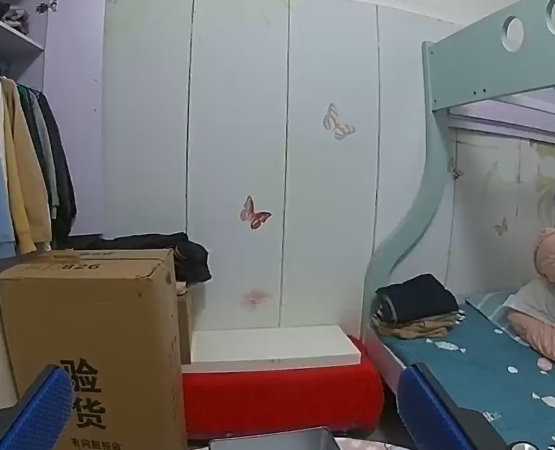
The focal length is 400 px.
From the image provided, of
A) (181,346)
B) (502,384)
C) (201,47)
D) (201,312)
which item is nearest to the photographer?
(502,384)

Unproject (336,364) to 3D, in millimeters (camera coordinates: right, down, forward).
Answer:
(233, 532, 1488)

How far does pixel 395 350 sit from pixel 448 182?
0.82m

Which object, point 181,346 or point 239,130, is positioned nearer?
point 181,346

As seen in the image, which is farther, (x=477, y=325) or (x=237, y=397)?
(x=477, y=325)

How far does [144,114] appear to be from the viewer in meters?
1.58

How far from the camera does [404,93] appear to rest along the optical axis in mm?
1718

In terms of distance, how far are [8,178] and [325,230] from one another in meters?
1.25

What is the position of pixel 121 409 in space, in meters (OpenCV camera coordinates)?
(-0.418, 0.497, 0.960)

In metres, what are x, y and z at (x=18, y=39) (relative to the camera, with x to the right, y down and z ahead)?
(-0.946, -0.726, 1.182)

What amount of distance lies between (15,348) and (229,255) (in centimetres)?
97.6

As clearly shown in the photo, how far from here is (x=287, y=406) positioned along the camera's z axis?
142.6cm

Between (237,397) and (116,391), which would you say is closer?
(116,391)

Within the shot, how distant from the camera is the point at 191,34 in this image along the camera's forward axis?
156.3 centimetres

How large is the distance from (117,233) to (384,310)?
1157 millimetres

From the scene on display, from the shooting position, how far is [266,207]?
1.71m

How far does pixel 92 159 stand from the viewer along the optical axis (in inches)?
59.17

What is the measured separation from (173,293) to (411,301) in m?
0.95

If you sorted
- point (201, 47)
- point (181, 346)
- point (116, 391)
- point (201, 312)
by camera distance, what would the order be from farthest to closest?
point (201, 312) → point (201, 47) → point (181, 346) → point (116, 391)

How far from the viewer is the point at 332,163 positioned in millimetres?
1719

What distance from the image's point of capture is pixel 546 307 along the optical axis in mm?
1382

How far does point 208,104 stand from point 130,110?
0.33m

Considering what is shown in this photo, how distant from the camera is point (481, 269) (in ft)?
6.15
